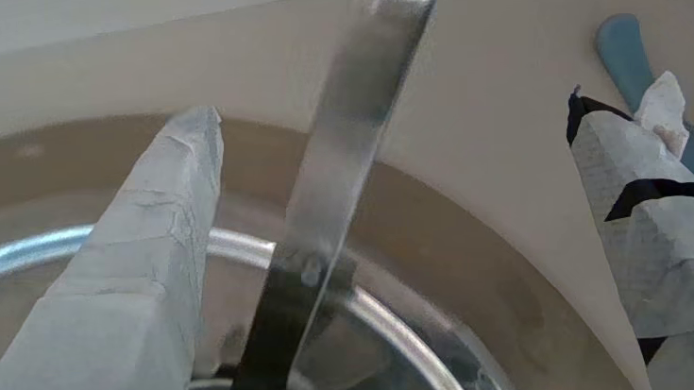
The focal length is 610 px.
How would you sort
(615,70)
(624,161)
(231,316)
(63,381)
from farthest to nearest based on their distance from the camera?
1. (615,70)
2. (231,316)
3. (624,161)
4. (63,381)

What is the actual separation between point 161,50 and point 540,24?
0.501 feet

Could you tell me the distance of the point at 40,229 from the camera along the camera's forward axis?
18.3cm

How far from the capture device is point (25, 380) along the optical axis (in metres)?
0.066

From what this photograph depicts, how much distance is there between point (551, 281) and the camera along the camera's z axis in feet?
0.664

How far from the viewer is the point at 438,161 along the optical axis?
21.8 centimetres

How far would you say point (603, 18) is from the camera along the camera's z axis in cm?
25.3

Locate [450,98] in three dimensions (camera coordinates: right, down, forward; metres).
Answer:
(0.039, -0.037, 0.228)

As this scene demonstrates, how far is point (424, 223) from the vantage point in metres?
0.204

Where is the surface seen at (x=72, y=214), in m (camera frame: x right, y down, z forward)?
(-0.083, 0.006, 0.185)

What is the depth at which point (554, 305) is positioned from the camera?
0.198 meters

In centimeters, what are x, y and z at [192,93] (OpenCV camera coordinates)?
(-5.5, -3.6, 21.5)

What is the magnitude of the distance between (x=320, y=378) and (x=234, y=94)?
100mm

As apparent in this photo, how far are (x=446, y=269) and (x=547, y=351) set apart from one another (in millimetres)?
39

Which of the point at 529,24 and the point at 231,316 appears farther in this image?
the point at 529,24

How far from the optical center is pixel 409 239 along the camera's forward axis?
0.201 meters

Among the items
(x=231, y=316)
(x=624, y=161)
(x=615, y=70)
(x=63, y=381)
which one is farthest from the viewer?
(x=615, y=70)

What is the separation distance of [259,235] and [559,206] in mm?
106

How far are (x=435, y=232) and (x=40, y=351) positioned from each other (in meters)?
0.148

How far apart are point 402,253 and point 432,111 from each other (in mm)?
58

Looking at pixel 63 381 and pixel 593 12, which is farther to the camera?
pixel 593 12

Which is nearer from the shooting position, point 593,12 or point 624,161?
point 624,161

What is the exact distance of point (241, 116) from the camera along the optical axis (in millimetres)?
212
